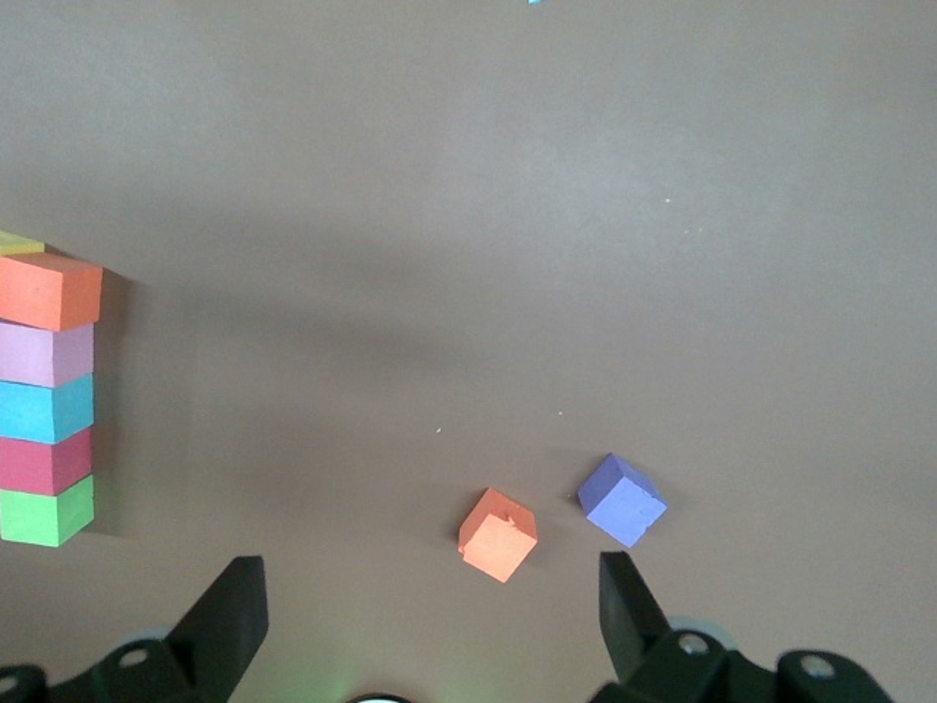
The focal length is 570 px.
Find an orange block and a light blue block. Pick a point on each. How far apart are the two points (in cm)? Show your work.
Orange block: at (499, 527), depth ≈ 57.5 cm
Light blue block: at (37, 413), depth ≈ 55.9 cm
Gap in the image plane ≈ 47.6 cm
Depth gap = 57.5 − 55.9 = 1.6 cm
Straight-line distance = √(gap in the image plane² + depth gap²) = √(47.6² + 1.6²) = 47.6 cm
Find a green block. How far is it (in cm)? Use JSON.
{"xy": [47, 520], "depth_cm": 59.0}
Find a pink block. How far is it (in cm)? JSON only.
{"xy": [34, 467], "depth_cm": 57.5}
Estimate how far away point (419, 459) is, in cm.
62.1
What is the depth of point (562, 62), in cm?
51.8
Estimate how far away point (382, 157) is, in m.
0.545
